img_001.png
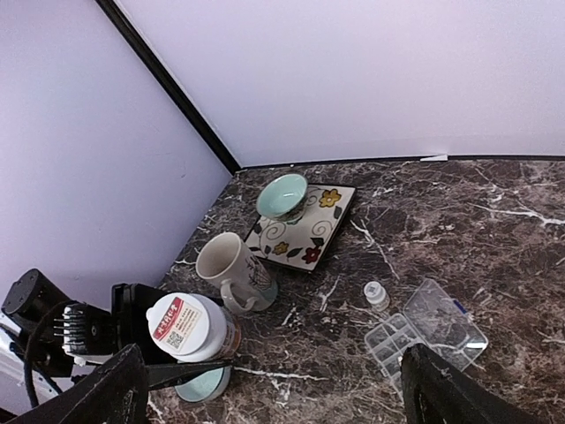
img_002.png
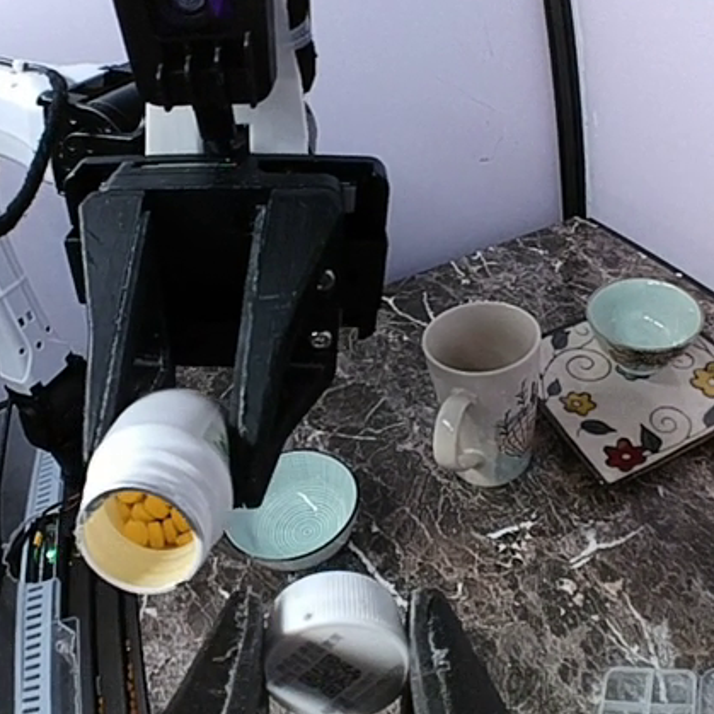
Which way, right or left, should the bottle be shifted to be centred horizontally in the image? right
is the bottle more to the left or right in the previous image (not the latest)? right
